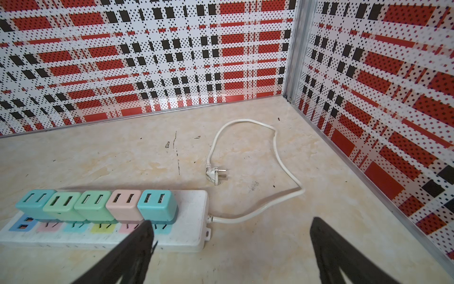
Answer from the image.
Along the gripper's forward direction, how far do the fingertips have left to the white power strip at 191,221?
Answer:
about 92 millimeters
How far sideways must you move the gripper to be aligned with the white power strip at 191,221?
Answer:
left: 53 millimeters
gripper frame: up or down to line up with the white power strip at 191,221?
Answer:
down
